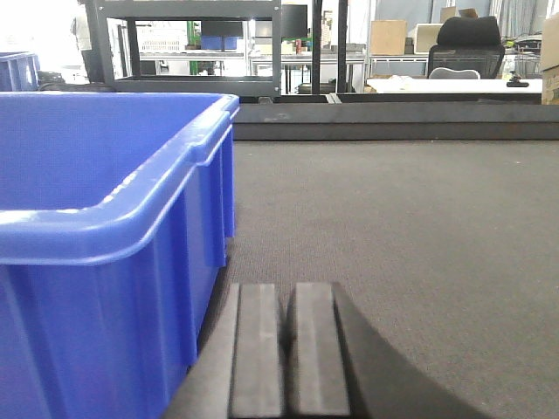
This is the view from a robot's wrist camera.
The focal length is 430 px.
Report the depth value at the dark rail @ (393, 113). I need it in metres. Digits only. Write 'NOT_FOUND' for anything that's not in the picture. 0.977
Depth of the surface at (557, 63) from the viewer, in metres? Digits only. 1.111
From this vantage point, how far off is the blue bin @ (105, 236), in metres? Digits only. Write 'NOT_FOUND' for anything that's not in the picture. 0.153
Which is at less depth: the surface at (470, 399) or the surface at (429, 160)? surface at (470, 399)
